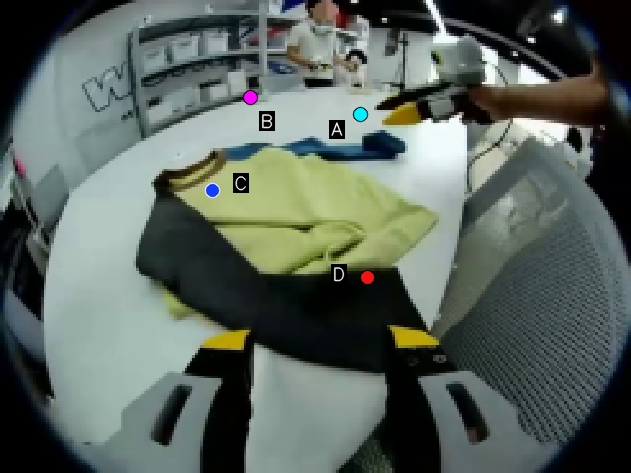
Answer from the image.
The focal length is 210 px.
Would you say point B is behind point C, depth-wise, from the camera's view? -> yes
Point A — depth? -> around 64.6cm
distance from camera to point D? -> around 18.0cm
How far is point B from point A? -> around 246.7cm
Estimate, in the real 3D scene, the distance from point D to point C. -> around 24.7cm
